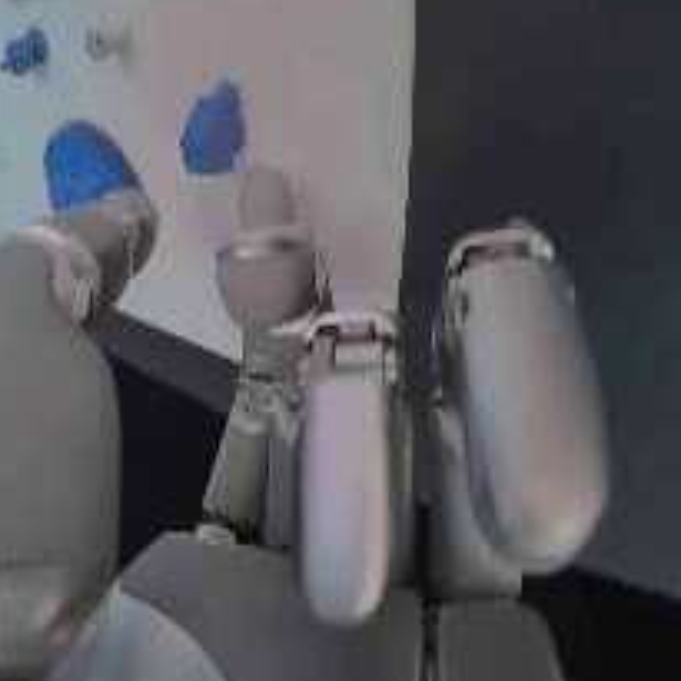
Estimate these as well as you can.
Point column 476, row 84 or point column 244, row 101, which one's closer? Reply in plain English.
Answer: Weighing point column 244, row 101 against point column 476, row 84 for camera distance, the nearer is point column 476, row 84.
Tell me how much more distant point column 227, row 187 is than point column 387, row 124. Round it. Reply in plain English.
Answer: Compared with point column 387, row 124, point column 227, row 187 is farther from the lens by 4 cm.
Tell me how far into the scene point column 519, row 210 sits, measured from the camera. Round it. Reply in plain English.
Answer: From where the picture was taken, point column 519, row 210 is about 14 cm away.
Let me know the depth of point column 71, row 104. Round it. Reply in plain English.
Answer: Point column 71, row 104 is at a depth of 17 cm.
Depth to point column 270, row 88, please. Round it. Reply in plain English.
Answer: The distance between the lens and point column 270, row 88 is 14 cm.
